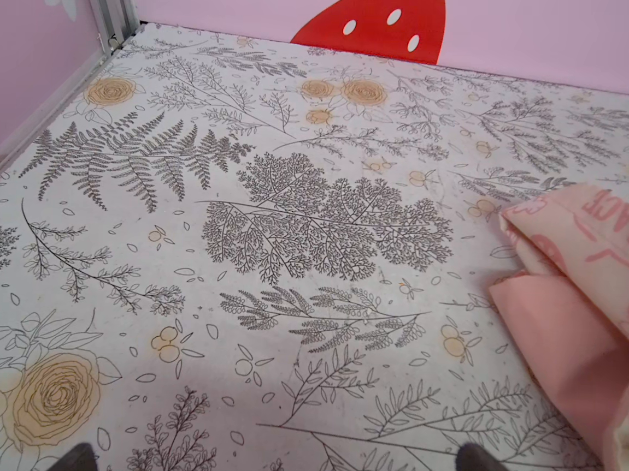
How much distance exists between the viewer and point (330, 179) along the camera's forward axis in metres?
0.259

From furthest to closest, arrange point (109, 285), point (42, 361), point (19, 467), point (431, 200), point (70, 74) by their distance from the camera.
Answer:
point (70, 74) → point (431, 200) → point (109, 285) → point (42, 361) → point (19, 467)

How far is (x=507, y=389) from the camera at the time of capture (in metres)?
0.181

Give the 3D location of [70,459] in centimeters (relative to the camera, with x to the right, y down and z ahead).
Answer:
(-5.3, 4.6, 7.3)

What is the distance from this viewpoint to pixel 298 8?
39.2 cm

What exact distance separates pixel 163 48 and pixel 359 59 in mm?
188

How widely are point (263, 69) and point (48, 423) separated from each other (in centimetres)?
30.1

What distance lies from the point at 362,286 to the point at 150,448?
0.416 feet

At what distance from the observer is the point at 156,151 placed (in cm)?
25.9

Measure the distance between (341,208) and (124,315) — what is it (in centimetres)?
14.2

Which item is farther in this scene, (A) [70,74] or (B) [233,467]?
(A) [70,74]

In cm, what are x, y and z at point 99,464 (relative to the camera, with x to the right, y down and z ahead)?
(-8.8, 8.8, 13.9)

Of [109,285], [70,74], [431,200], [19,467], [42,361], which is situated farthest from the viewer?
[70,74]

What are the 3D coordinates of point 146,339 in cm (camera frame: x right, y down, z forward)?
(-8.4, 4.9, 17.3)

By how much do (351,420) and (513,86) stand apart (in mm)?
328

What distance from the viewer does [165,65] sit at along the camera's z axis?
332 millimetres

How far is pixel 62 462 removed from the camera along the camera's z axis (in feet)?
0.234

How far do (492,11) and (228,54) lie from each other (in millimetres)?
254

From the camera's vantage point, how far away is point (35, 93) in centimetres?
32.1

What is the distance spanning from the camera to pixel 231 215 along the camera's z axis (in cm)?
22.9

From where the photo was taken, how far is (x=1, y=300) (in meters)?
0.176

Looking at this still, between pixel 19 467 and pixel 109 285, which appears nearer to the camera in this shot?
pixel 19 467
